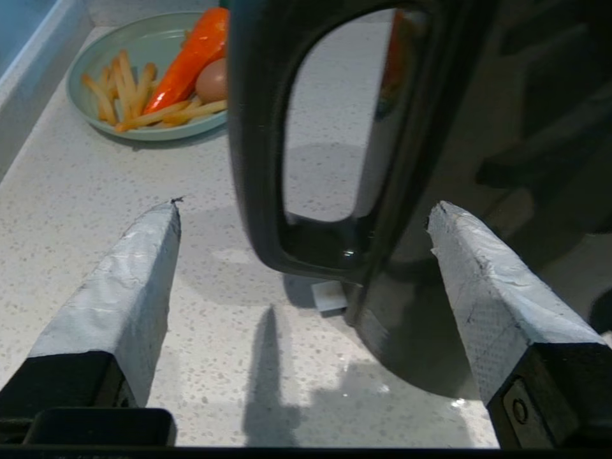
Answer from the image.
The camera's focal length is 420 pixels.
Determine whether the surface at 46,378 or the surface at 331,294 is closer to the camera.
surface at 46,378
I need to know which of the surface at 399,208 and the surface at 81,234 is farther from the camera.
surface at 81,234
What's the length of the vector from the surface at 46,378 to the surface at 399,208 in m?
0.134
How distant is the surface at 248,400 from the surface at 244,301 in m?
0.065
